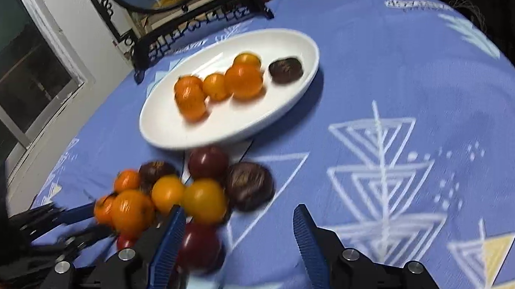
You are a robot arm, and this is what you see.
[INFO] the dark brown wrinkled round fruit @ (250, 183) real width: 3.9 centimetres.
[INFO] camera-to-white plate @ (231, 120) distance: 26.8 centimetres.
[INFO] estimated depth of the blue patterned cloth @ (409, 147): 15.7 centimetres.
